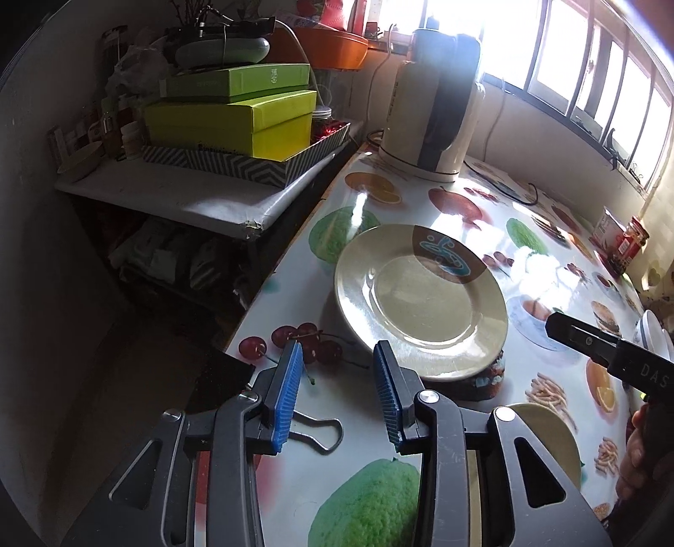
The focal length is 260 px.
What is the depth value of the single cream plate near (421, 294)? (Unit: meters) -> Approx. 0.198 meters
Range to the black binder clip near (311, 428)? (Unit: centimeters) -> Approx. 13.5 centimeters
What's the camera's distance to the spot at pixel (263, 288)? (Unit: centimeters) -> Approx. 19.6 centimeters
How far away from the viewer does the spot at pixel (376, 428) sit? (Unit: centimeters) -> Approx. 13.8 centimeters
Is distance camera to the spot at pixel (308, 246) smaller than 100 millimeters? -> No
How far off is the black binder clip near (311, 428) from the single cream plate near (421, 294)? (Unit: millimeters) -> Approx. 129 millimeters
